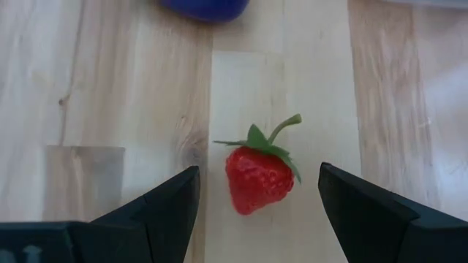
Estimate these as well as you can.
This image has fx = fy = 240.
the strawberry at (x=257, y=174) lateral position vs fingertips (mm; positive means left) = 1
